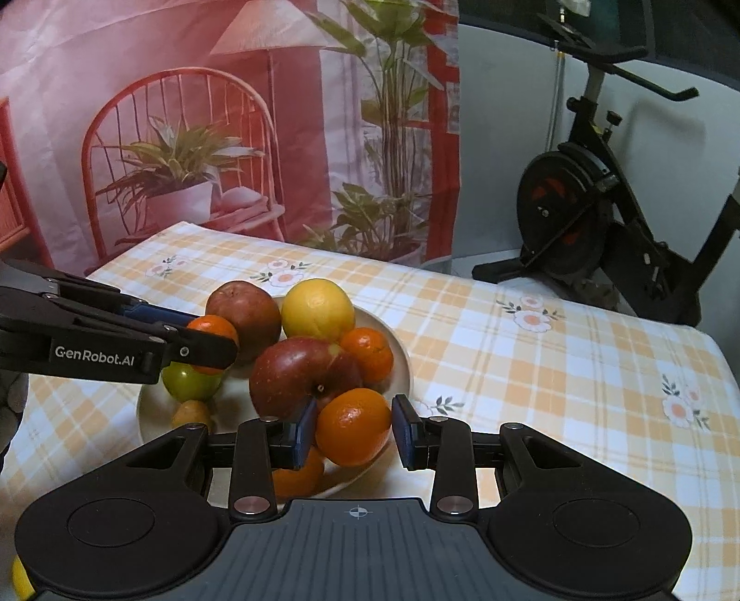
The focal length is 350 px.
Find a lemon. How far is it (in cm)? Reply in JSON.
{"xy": [318, 309], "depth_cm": 24.4}
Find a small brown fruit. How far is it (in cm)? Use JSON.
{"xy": [192, 413], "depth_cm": 20.0}
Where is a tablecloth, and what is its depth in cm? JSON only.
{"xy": [578, 370], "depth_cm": 24.2}
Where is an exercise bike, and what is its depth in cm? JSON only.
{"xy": [601, 222], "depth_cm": 83.8}
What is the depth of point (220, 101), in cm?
52.7
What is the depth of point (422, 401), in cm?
23.6
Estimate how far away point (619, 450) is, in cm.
17.6
